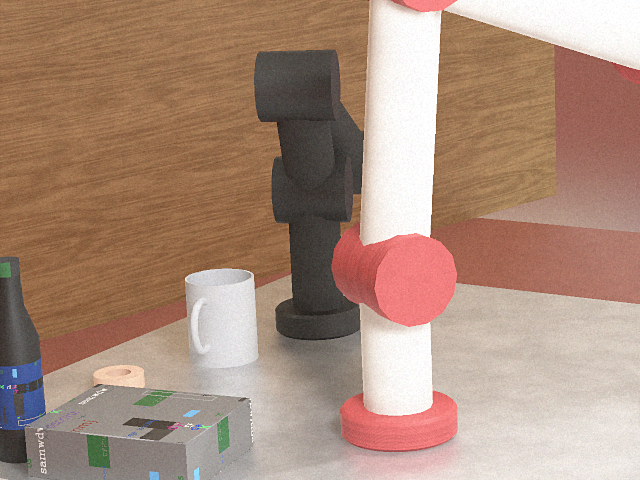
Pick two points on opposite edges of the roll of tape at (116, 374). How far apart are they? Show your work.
Real span ~ 6.6 cm
Edge pixels: (93, 374), (143, 376)
Span in pixels = sqrt((143 - 93)**2 + (376 - 374)**2) = 50 px
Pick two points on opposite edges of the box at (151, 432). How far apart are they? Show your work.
Real span ~ 25.6 cm
Edge pixels: (25, 432), (252, 432)
Span in pixels = 252 - 25 = 227 px
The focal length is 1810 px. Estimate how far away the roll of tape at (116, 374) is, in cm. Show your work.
Distance = focal length * real span / span in pixels = 1810 * 6.6 / 50 = 238.9 cm
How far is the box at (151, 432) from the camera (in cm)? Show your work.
Distance = focal length * real span / span in pixels = 1810 * 25.6 / 227 = 204.1 cm
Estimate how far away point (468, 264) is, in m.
6.424
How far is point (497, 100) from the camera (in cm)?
715.4
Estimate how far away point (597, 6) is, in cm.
202.5
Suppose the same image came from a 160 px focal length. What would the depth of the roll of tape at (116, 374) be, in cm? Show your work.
Distance = focal length * real span / span in pixels = 160 * 6.6 / 50 = 21.1 cm
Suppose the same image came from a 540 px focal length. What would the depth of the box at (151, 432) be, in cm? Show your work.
Distance = focal length * real span / span in pixels = 540 * 25.6 / 227 = 60.9 cm
